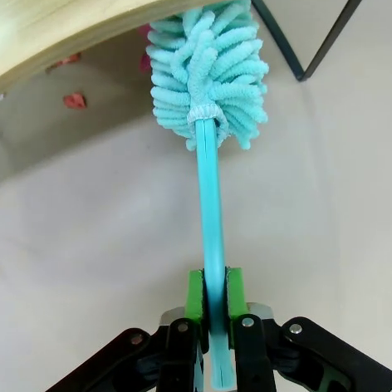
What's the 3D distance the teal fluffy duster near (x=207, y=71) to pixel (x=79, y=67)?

about 214 mm

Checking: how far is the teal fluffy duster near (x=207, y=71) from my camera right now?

about 128 mm

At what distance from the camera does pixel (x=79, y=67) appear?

about 281 mm

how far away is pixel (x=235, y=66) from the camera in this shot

about 133 mm

